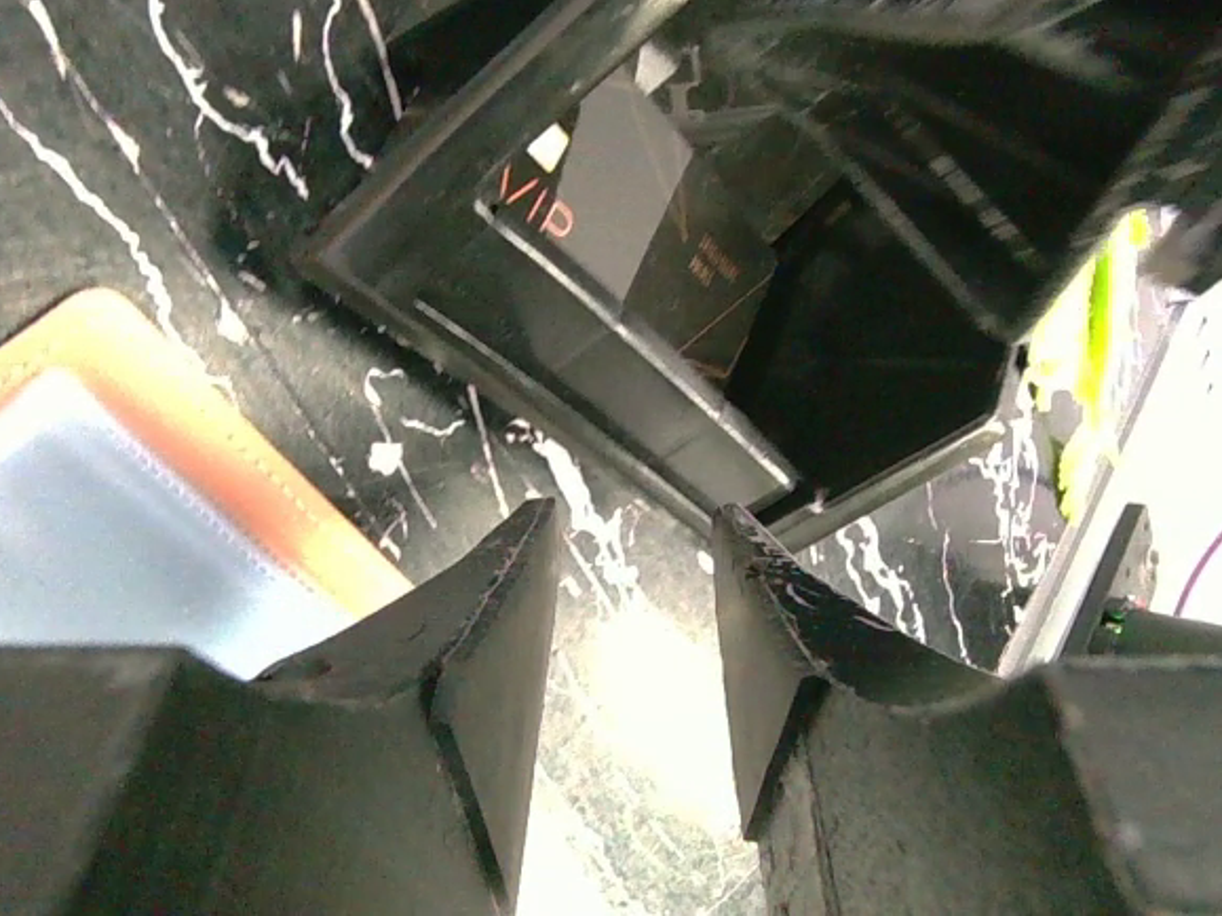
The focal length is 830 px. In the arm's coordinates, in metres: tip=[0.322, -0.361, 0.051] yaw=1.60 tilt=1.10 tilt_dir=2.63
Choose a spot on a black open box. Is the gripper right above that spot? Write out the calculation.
Black open box: pixel (535, 357)
Spot straight below the gripper: (506, 506)
Error right in the image ≈ -0.015 m, after correcting for the viewing angle (in raw pixels, the point is right of the landing spot)
Error up in the image ≈ 0.029 m
Image right, in the arm's axes = (cos(yaw), sin(yaw)) = (cos(1.60), sin(1.60)) = (-0.029, 1.000)
Image up, in the arm's axes = (-sin(yaw), cos(yaw)) = (-1.000, -0.029)
Move = error right · image right + error up · image up = -0.015 · (-0.029, 1.000) + 0.029 · (-1.000, -0.029) = (-0.029, -0.016) m
Goal = tip + move = (0.322, -0.361) + (-0.029, -0.016) = (0.293, -0.377) m
Distance to move = √((-0.029)² + (-0.016)²) = 0.033 m
Lined up (within 0.02 m)? 0.033 ≥ 0.02, so no
